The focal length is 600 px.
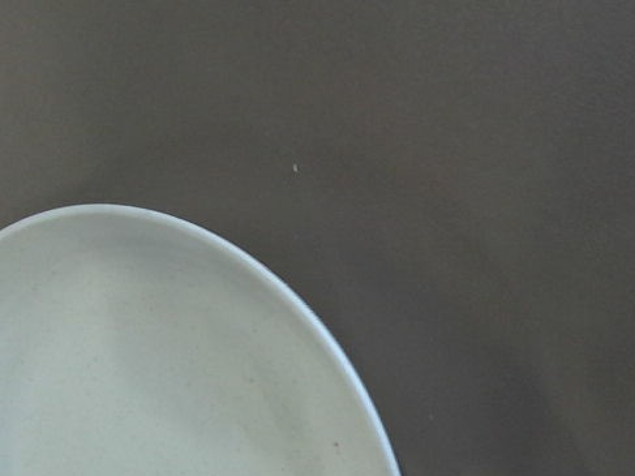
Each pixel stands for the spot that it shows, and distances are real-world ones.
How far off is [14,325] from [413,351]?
0.502ft

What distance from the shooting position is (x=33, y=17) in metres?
0.227

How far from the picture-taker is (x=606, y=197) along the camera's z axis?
16.6cm

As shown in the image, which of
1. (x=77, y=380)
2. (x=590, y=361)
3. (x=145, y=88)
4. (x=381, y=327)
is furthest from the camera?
(x=77, y=380)

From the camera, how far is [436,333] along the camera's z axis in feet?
0.608

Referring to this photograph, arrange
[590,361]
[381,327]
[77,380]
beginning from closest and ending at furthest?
1. [590,361]
2. [381,327]
3. [77,380]

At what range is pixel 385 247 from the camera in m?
0.189

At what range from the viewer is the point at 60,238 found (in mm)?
218

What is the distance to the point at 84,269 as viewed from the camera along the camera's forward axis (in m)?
0.223

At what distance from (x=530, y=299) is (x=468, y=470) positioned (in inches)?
2.26

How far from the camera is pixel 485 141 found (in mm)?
175

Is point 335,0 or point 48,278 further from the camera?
point 48,278

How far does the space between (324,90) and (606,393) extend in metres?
0.125

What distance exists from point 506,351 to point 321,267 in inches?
2.50

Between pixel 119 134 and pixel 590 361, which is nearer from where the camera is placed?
pixel 590 361

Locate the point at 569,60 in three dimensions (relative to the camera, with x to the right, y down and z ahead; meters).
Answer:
(0.072, -0.051, 0.167)

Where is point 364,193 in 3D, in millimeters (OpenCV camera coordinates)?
(15, -14, 190)

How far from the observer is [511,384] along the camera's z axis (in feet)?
0.586

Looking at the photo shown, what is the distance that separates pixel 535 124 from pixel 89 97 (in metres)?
0.155

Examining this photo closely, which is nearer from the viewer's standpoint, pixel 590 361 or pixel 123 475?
pixel 590 361

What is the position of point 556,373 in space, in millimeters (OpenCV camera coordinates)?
(70, 40, 174)

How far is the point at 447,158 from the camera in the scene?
179 millimetres

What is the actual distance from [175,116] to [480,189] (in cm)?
10.7
